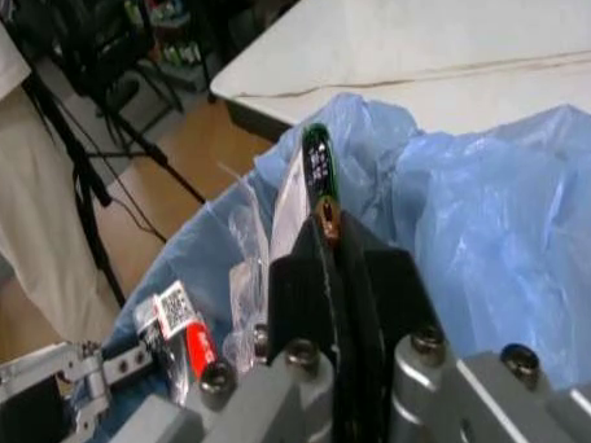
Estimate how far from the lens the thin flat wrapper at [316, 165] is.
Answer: 15.1 centimetres
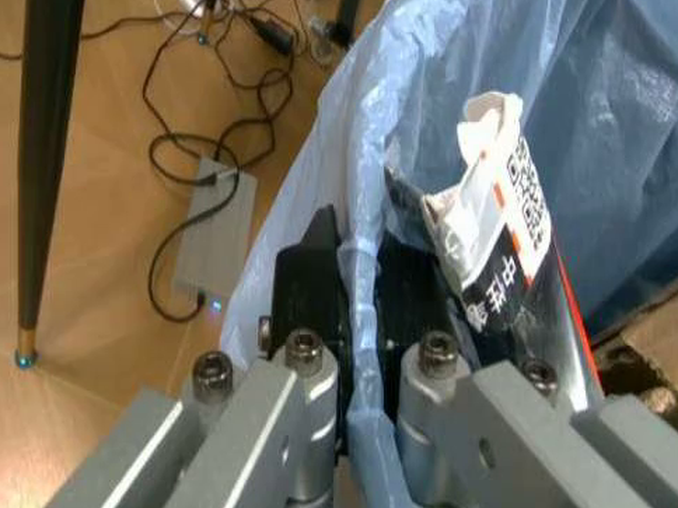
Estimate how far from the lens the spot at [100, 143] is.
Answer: 96.9 centimetres
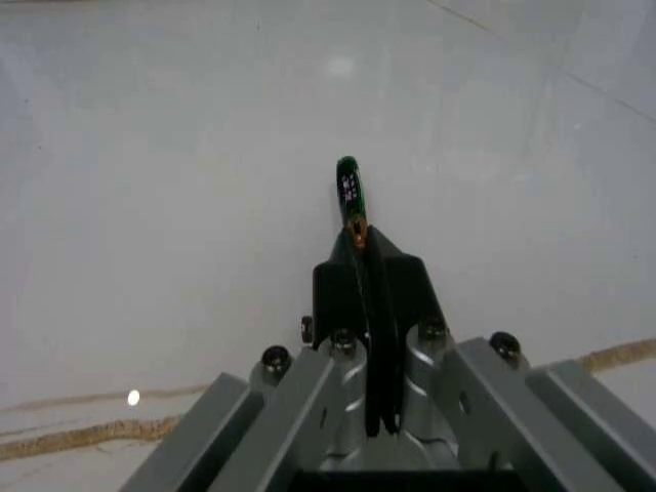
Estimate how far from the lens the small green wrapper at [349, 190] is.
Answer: 14.6 centimetres
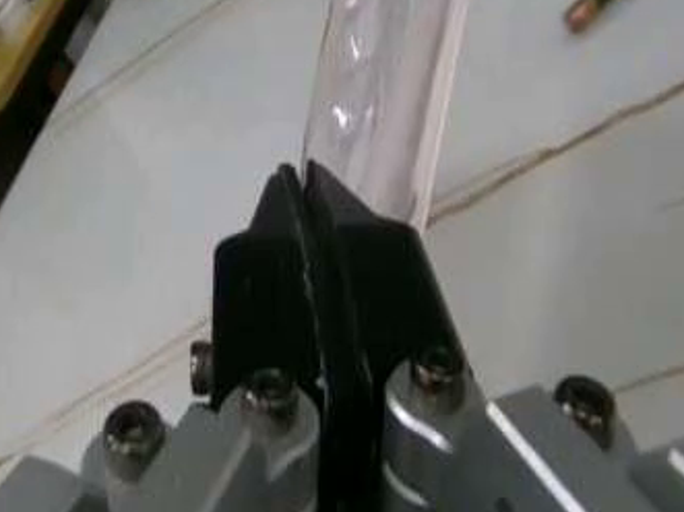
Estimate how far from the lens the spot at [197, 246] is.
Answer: 44.6 centimetres
